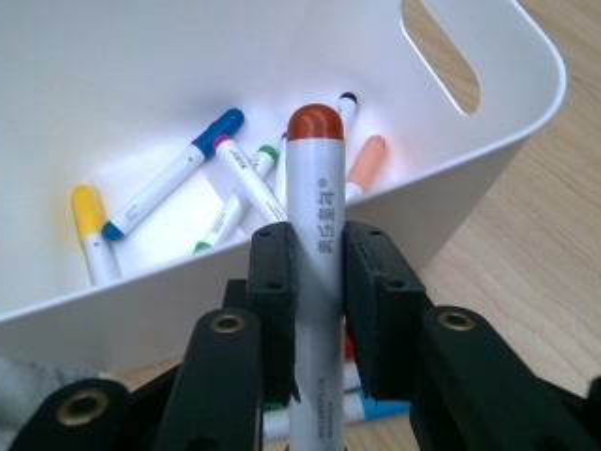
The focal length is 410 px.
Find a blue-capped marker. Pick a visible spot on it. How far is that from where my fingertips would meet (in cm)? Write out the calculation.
Where the fingertips would meet: pixel (313, 249), depth ≈ 11.2 cm
Blue-capped marker: pixel (200, 151), depth ≈ 29.7 cm
Ahead = object depth − fingertip depth = 29.7 − 11.2 = 18.5 cm
Right of the fingertips ≈ -6.8 cm
Down from the fingertips ≈ -6.0 cm
Distance = √(ahead² + right² + down²) = √(18.5² + (-6.8)² + (-6.0)²) = 20.6 cm
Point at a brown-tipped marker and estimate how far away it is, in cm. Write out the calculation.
Position in the image: (316, 123)
Edge pixels: (290, 122), (340, 122)
Apparent size = 340 − 290 = 50 px
Real size ≈ 1.3 cm
Depth = focal length × real size ÷ apparent size = 410 × 1.3 ÷ 50 = 10.7 cm
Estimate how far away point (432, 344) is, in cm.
6.6
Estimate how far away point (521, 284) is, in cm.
25.8
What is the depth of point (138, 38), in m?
0.248
